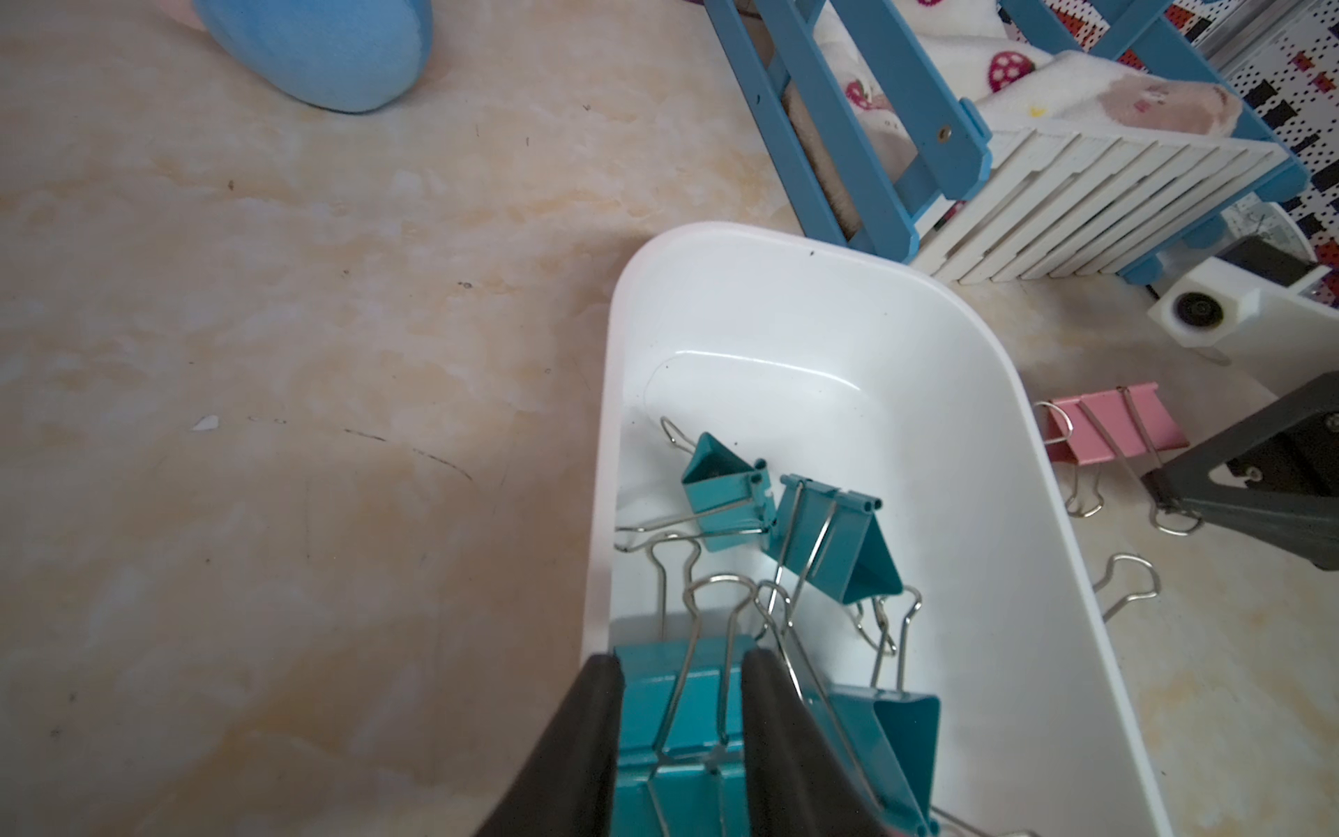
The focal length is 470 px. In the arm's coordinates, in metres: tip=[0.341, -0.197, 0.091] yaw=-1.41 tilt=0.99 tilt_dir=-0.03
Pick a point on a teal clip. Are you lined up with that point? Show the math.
Teal clip: pixel (683, 726)
Going straight down, the gripper lands at: (621, 680)
Offset right in the picture ~ 0.023 m
Offset up in the picture ~ -0.012 m
Picture right, in the arm's axes = (cos(yaw), sin(yaw)) = (cos(-1.41), sin(-1.41)) = (0.160, -0.987)
Picture up, in the arm's axes = (-sin(yaw), cos(yaw)) = (0.987, 0.160)
Move = offset right * picture right + offset up * picture up = 0.023 * (0.160, -0.987) + (-0.012) * (0.987, 0.160) = (-0.008, -0.025) m
Goal = tip + move = (0.341, -0.197) + (-0.008, -0.025) = (0.333, -0.222) m
Length of the move = sqrt((-0.008)**2 + (-0.025)**2) = 0.026 m
Lined up (within 0.02 m)? 0.026 >= 0.02, so no
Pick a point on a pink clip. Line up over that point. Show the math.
Pink clip: pixel (1116, 432)
Going straight down, the gripper lands at: (621, 680)
Offset right in the picture ~ 0.240 m
Offset up in the picture ~ 0.102 m
Picture right, in the arm's axes = (cos(yaw), sin(yaw)) = (cos(-1.41), sin(-1.41)) = (0.160, -0.987)
Picture up, in the arm's axes = (-sin(yaw), cos(yaw)) = (0.987, 0.160)
Move = offset right * picture right + offset up * picture up = 0.240 * (0.160, -0.987) + 0.102 * (0.987, 0.160) = (0.139, -0.221) m
Goal = tip + move = (0.341, -0.197) + (0.139, -0.221) = (0.480, -0.418) m
Length of the move = sqrt(0.139**2 + (-0.221)**2) = 0.261 m
Lined up to begin with (within 0.02 m)? 0.261 >= 0.02, so no
